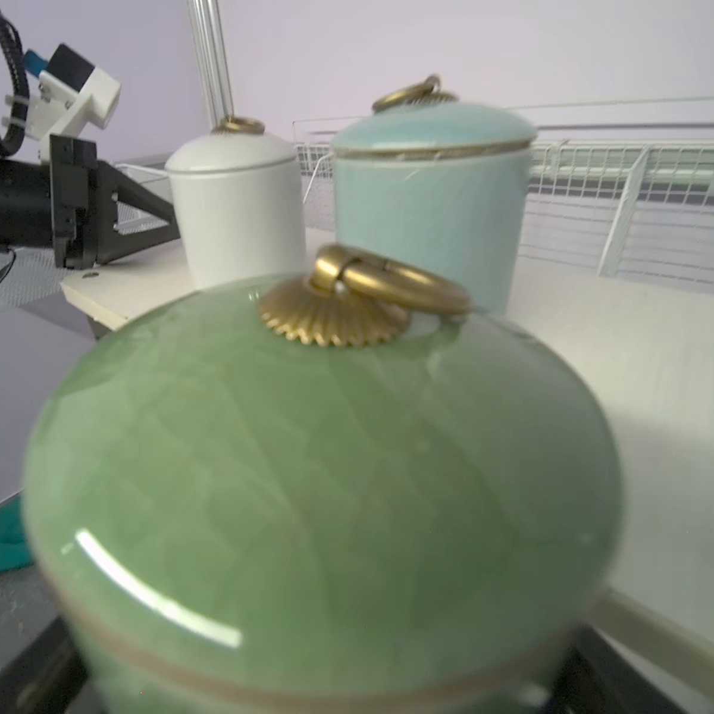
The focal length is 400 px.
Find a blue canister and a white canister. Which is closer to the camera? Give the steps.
Blue canister: at (435, 162), depth ≈ 13.8 cm
White canister: at (236, 179), depth ≈ 20.3 cm
Depths: 13.8 < 20.3
Closer to the camera: blue canister
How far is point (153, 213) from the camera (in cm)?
31.1
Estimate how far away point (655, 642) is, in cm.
9.3
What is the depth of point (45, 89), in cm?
27.1
